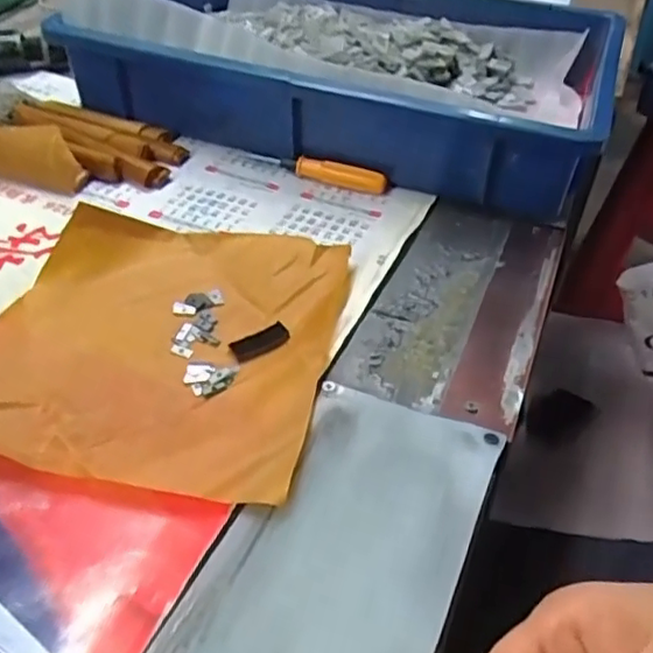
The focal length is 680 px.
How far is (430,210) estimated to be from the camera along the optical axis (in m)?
0.493

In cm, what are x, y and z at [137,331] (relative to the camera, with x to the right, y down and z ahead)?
(-10.7, 0.3, 39.3)

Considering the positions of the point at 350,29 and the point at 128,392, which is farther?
the point at 350,29

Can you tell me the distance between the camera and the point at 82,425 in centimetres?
33.4

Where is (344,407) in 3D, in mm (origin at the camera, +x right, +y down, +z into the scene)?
(9, 40, 339)

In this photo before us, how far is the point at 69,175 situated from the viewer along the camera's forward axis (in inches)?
19.32

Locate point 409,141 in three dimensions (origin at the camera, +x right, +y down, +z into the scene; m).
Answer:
(0.059, -0.131, 0.477)

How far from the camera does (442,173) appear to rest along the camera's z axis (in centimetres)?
48.6

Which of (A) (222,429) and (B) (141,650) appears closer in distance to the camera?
(B) (141,650)

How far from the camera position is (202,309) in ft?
1.316

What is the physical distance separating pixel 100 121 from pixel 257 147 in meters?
0.131

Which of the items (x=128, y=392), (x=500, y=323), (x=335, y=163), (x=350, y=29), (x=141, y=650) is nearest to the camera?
(x=141, y=650)

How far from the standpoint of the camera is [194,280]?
0.420 meters

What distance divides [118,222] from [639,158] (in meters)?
0.909

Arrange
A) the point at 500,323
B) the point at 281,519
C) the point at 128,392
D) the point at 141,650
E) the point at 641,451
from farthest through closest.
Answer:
the point at 641,451 → the point at 500,323 → the point at 128,392 → the point at 281,519 → the point at 141,650

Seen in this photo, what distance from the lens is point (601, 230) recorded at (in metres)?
1.240

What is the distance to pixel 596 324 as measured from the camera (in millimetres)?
1227

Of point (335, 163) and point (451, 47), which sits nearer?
point (335, 163)

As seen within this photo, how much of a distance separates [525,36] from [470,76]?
3.83 inches

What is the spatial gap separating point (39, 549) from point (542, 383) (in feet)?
3.066

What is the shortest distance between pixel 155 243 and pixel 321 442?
0.191m

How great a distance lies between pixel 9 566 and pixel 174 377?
0.117 metres

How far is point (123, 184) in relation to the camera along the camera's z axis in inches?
19.84
